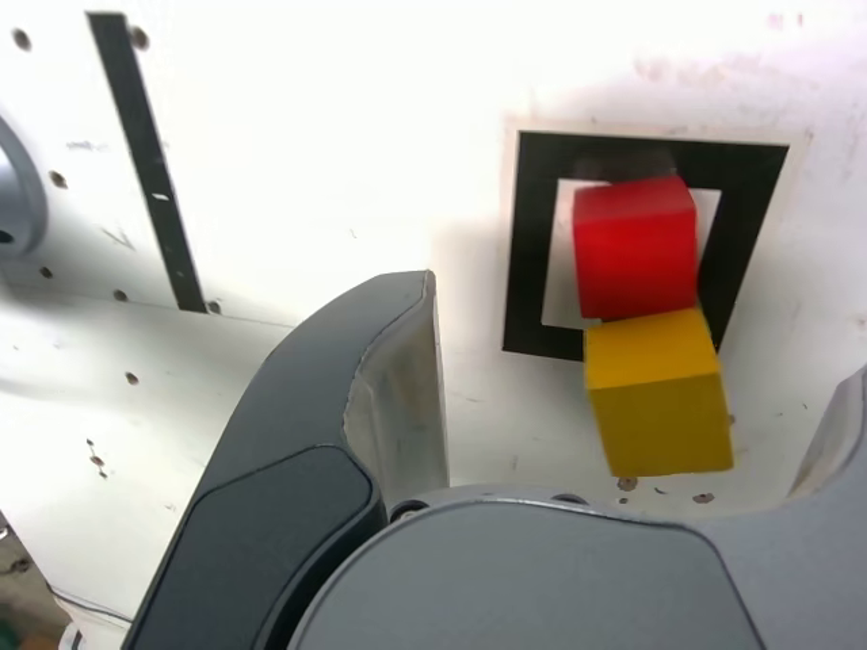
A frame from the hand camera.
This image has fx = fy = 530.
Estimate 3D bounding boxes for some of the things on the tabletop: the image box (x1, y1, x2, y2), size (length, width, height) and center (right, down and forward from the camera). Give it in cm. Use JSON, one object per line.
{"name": "yellow cube", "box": [584, 309, 733, 477], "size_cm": [4.6, 3.9, 7.9], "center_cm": [8.3, 1.3, 20.4]}
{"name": "red cube", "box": [573, 176, 698, 320], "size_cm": [3.9, 3.9, 4.3], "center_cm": [7.5, -3.2, 20.0]}

